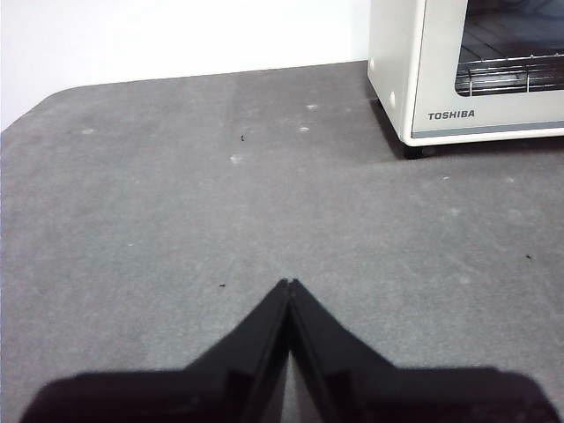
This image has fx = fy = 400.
| deeper object, the spot at column 89, row 62 vs the spot at column 468, row 306 | The spot at column 89, row 62. |
| deeper object, the spot at column 322, row 55 vs the spot at column 433, row 122 | The spot at column 322, row 55. |
| deeper object, the spot at column 79, row 121 vs the spot at column 378, row 139 | The spot at column 79, row 121. |
